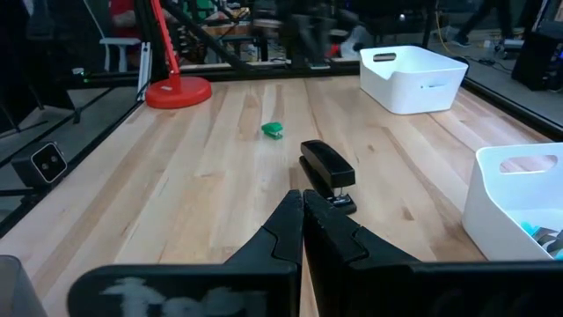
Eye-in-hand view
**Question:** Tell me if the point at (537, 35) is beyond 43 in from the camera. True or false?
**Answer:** True.

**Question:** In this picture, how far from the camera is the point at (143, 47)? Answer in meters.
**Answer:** Its depth is about 0.681 m.

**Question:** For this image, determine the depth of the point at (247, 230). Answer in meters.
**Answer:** Looks like 0.304 m.

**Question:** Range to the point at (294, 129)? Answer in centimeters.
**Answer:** Its depth is about 49.3 cm.

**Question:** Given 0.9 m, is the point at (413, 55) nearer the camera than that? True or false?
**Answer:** True.

